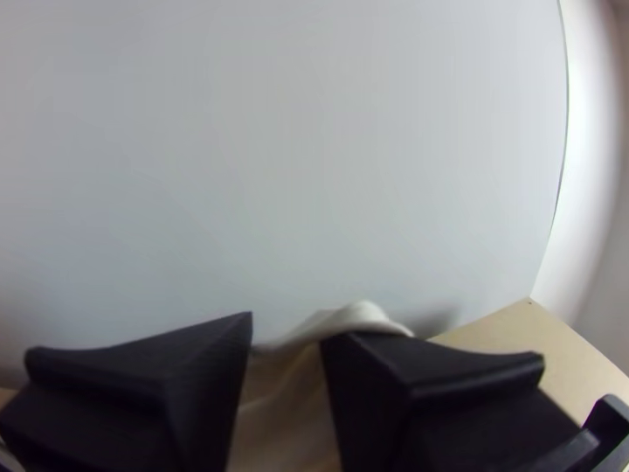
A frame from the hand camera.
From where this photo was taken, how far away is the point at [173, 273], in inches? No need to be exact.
Around 14 in

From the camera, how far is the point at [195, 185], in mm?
Around 324 mm

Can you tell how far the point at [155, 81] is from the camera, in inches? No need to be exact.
Around 10 in

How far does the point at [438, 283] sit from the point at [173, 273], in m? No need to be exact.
Around 0.45 m

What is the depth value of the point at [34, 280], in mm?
Around 273 mm

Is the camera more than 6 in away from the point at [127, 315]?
Yes

